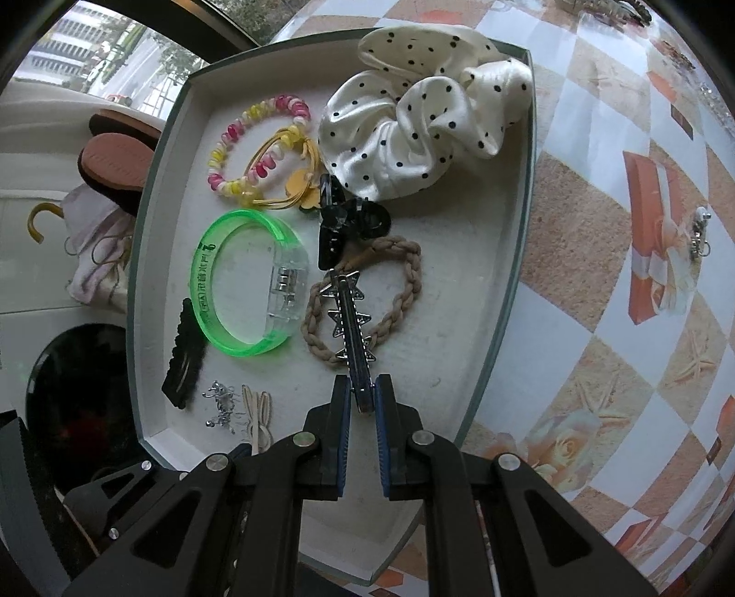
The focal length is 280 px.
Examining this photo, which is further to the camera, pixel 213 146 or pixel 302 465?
pixel 213 146

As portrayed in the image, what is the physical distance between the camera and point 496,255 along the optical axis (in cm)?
11.0

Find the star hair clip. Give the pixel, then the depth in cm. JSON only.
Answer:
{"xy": [352, 331], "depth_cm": 12.2}

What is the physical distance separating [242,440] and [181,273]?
0.398 ft

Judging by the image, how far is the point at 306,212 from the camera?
13.0 centimetres

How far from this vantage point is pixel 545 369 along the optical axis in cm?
10.9

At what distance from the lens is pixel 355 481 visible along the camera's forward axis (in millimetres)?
140

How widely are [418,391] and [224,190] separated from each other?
150mm

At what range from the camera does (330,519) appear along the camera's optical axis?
149 mm

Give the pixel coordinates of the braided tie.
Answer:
[404,294]

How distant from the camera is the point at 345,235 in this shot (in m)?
0.122

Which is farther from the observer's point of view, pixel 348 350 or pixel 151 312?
pixel 151 312

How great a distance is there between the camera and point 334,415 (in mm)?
91

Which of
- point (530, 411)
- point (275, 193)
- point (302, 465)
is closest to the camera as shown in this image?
point (302, 465)

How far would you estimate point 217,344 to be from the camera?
5.52 inches

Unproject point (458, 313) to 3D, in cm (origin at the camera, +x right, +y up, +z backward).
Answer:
(4.2, 0.0, -11.7)

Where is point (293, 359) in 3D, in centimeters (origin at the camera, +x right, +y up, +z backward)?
(-3.5, -2.4, -14.3)

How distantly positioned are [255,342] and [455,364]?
0.104 meters

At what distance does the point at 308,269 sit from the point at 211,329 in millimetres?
69
